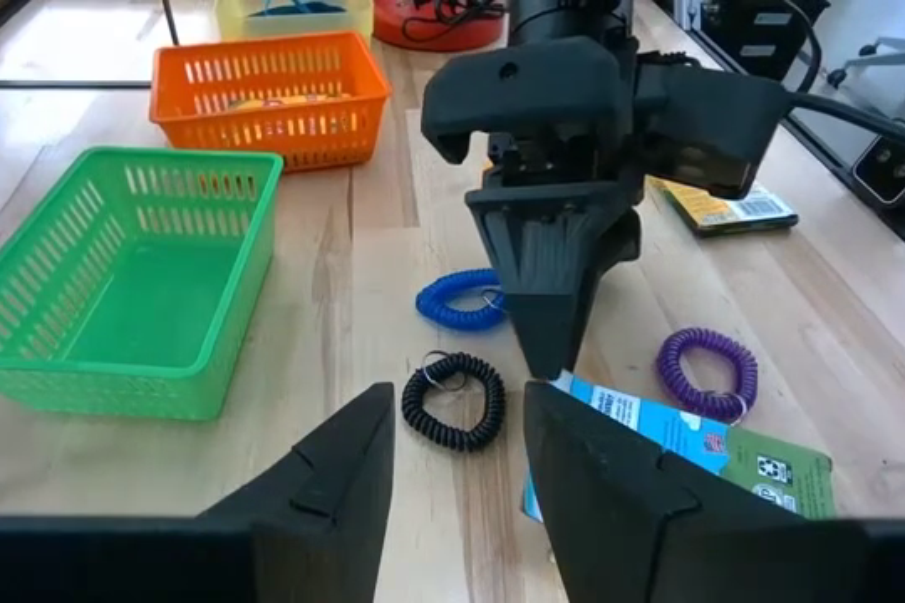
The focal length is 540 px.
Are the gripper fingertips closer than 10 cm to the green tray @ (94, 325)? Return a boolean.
false

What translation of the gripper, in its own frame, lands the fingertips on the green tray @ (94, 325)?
left 18.0 cm; down 5.2 cm; forward 16.7 cm

